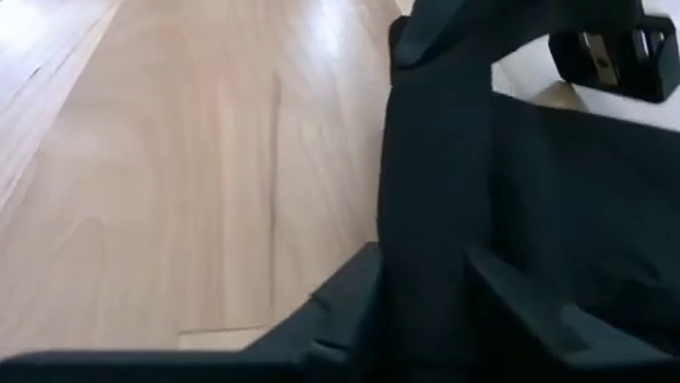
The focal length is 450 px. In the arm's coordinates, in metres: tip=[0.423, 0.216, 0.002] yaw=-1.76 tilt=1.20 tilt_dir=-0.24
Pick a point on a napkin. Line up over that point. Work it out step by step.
Napkin: at (430, 229)
Going straight down, the gripper lands at: (423, 257)
Offset right in the picture ≈ 0.001 m
Offset up in the picture ≈ 0.002 m
Picture right, in the arm's axes = (cos(yaw), sin(yaw)) = (cos(-1.76), sin(-1.76)) = (-0.188, -0.982)
Picture up, in the arm's axes = (-sin(yaw), cos(yaw)) = (0.982, -0.188)
Move = offset right × picture right + offset up × picture up = 0.001 × (-0.188, -0.982) + 0.002 × (0.982, -0.188) = (0.002, -0.001) m
New position = tip + move = (0.423, 0.216) + (0.002, -0.001) = (0.425, 0.215) m
Distance to move = √(0.002² + (-0.001)²) = 0.002 m
Lined up to begin with (within 0.02 m)? 0.002 < 0.02, so yes
